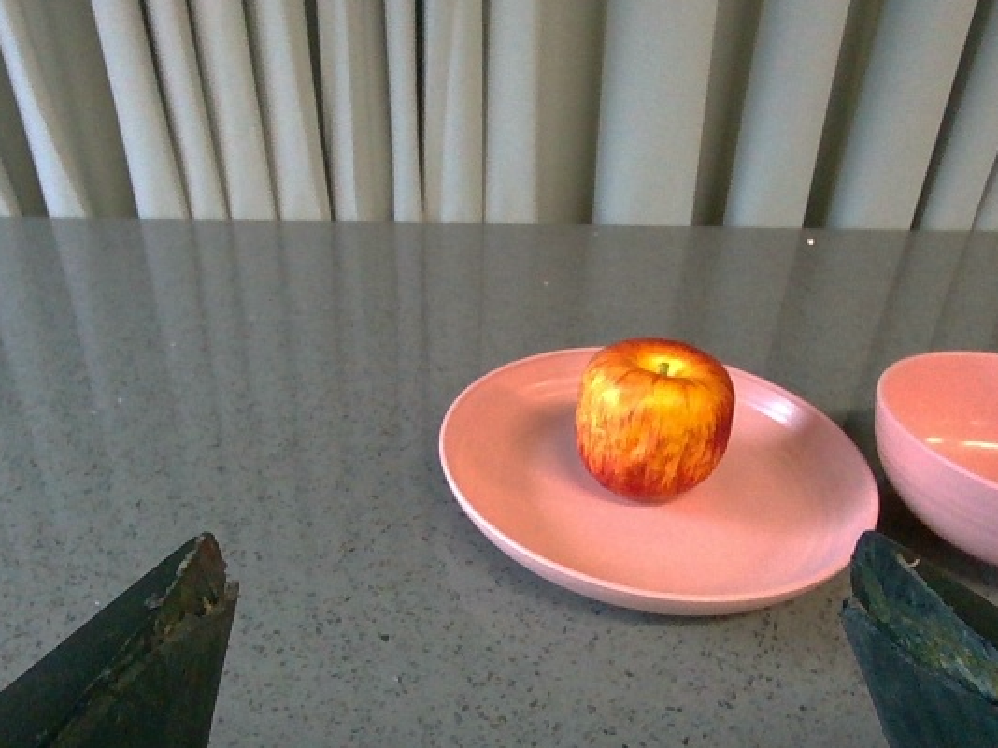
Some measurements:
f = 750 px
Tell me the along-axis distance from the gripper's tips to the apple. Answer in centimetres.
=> About 18.3 cm.
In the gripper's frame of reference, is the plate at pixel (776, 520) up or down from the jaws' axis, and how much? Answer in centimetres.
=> Down 14.9 cm.
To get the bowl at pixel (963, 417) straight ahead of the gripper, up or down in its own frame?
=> Down.
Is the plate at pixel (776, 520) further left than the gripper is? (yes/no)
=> No.
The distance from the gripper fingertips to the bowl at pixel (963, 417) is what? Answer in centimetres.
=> About 36.3 cm.
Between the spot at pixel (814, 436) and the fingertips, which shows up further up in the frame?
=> The spot at pixel (814, 436).
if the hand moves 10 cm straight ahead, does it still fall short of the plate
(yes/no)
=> Yes.
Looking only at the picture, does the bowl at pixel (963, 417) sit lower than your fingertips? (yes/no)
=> No.
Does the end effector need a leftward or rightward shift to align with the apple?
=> Right.
